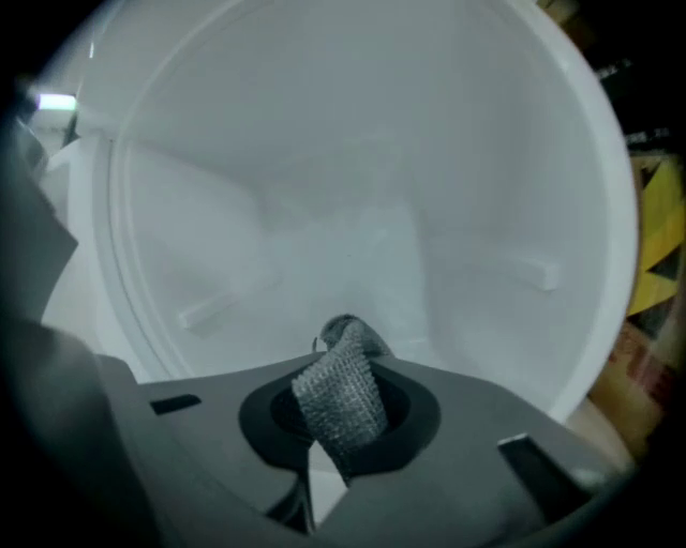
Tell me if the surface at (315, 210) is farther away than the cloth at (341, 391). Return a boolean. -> True
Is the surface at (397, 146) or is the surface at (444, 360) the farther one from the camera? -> surface at (444, 360)
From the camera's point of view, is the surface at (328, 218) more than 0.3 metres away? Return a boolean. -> False
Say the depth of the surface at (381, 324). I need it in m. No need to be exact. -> 0.21
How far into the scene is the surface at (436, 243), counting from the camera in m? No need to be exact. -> 0.18
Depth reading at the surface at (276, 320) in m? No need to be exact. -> 0.23
